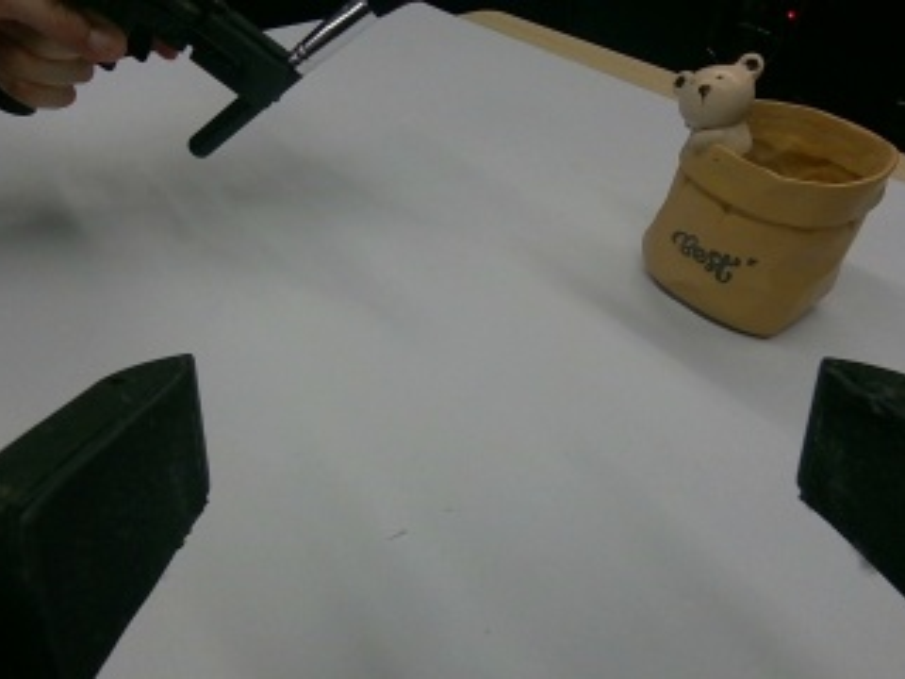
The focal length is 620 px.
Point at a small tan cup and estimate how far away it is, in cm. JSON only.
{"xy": [750, 233], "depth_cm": 24.3}
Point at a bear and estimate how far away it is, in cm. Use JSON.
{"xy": [714, 91], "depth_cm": 23.2}
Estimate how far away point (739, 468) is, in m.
0.218
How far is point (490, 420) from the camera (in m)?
0.237
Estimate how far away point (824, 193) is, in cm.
22.1
